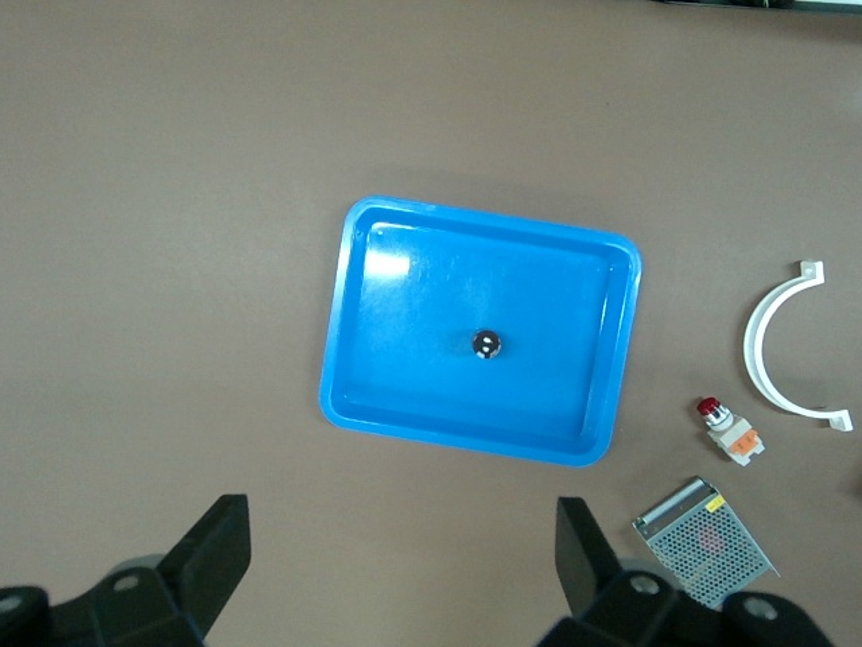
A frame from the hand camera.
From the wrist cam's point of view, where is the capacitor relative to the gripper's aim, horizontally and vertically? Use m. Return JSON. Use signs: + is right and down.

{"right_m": 0.065, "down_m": -0.010}

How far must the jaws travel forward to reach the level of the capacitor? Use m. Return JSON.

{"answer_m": 0.397}

